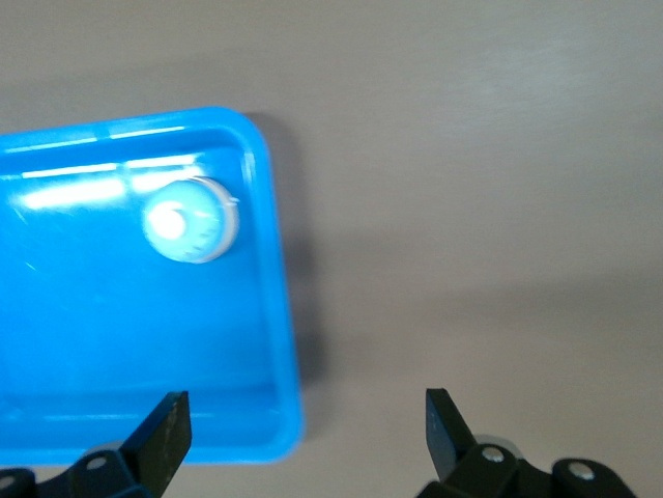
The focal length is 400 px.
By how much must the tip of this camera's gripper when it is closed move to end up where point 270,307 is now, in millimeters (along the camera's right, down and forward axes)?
(-32, -21, 109)

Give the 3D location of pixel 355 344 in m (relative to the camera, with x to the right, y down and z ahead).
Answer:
(0.017, 0.072, 0.306)

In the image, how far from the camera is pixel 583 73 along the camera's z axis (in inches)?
9.99

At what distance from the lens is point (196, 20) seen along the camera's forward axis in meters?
0.276

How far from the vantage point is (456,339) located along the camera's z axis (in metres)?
0.297

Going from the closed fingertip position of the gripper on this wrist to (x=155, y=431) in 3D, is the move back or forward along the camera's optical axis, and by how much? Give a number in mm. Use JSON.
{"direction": "back", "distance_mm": 44}

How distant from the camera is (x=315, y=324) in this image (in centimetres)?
30.7

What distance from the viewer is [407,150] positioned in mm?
276

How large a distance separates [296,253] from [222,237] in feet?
0.181

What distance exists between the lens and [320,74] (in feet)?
0.896

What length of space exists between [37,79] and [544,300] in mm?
406

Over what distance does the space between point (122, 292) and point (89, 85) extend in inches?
6.20

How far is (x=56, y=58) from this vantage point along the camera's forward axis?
0.293 meters

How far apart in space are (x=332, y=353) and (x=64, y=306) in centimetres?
22.4

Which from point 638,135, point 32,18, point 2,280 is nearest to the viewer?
point 638,135

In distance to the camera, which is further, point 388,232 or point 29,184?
point 29,184

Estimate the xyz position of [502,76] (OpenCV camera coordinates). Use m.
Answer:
(0.110, -0.114, 0.260)

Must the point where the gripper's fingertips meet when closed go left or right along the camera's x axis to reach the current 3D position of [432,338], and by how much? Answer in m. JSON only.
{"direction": "right", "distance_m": 0.084}

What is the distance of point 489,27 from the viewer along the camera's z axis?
25.6 centimetres

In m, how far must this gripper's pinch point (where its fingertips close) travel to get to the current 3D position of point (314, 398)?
0.165

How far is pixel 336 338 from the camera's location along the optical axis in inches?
12.09

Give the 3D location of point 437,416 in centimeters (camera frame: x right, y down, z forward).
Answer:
(3.3, 5.4, 12.9)

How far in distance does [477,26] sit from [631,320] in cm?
22.7

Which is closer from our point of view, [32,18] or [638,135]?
[638,135]

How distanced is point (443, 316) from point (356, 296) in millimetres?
66

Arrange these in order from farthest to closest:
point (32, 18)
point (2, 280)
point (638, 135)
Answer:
point (2, 280), point (32, 18), point (638, 135)

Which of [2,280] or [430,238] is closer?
[430,238]
